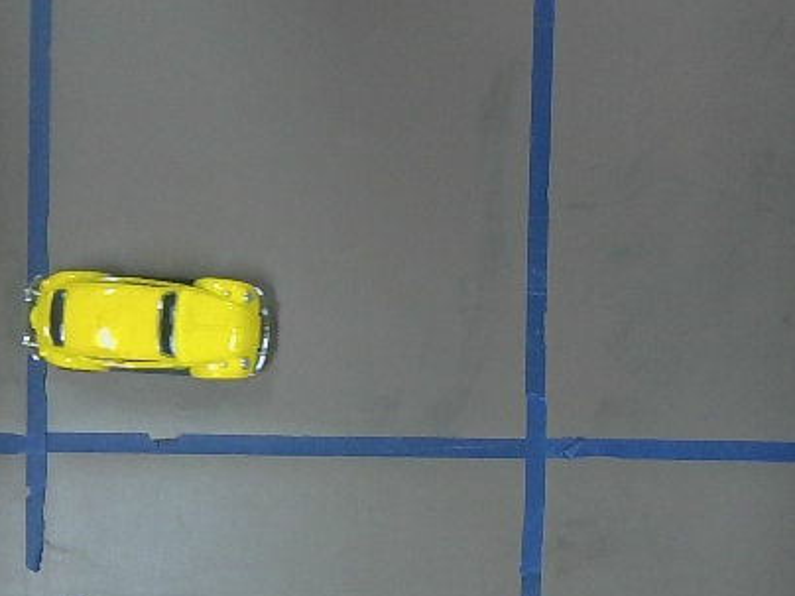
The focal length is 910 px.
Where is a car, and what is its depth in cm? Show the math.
Pixel: (97, 321)
Edges: (28, 318), (272, 331)
Span in pixels = √((272 - 28)² + (331 - 318)²) = 244 px
True span ≈ 11.4 cm
Distance = focal length × true span / span in pixels = 910 × 11.4 / 244 = 42.5 cm
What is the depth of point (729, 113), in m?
0.451
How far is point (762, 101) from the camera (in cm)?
45.1
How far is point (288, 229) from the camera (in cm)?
44.9
